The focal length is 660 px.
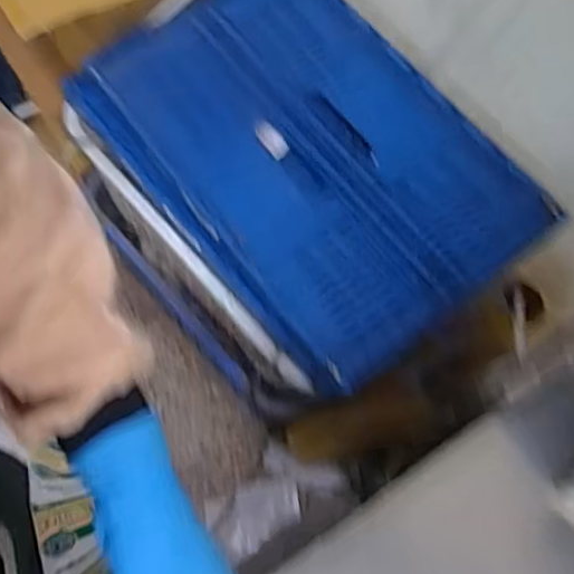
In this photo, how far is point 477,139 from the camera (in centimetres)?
95.3

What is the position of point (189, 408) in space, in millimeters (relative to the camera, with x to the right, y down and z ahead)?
(-204, 247, 1376)

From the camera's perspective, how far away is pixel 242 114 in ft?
3.050

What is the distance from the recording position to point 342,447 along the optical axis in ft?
4.289

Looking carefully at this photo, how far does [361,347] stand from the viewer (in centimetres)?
82.0

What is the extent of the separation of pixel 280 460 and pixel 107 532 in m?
0.967

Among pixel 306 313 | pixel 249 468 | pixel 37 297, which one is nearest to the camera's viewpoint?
pixel 37 297

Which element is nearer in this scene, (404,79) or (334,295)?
(334,295)

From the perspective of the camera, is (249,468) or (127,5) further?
(249,468)

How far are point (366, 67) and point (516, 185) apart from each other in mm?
270

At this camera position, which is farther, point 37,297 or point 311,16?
point 311,16

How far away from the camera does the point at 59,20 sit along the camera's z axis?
0.906m

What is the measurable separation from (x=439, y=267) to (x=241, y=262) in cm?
25.7

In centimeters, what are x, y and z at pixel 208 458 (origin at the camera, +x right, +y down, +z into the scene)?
(-16.1, 34.0, 135.2)

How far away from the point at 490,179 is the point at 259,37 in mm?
393

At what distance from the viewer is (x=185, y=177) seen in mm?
892

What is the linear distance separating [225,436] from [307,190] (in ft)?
2.153

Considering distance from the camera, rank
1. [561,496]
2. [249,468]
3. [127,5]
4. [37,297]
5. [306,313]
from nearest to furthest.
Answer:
[37,297], [561,496], [306,313], [127,5], [249,468]

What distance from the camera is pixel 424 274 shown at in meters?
0.876

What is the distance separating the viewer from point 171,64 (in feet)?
3.111

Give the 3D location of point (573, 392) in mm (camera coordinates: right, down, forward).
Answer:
(258, 93, 648)

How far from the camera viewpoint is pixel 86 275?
0.367m

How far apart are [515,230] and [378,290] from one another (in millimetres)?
204
